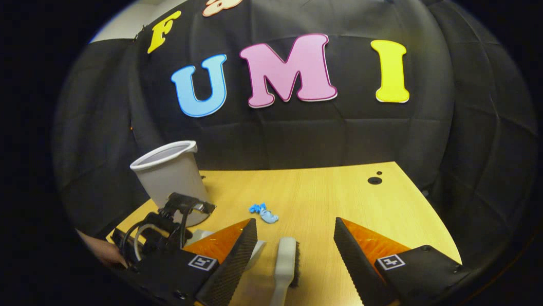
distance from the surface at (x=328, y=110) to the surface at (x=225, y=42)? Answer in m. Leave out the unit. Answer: 0.552
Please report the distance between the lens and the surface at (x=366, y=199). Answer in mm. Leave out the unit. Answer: 406
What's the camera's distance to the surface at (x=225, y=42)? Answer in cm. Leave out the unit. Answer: 53.4
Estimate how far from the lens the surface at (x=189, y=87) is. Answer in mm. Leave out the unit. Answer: 657
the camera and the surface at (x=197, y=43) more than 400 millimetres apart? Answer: yes
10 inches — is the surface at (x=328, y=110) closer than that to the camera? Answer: no
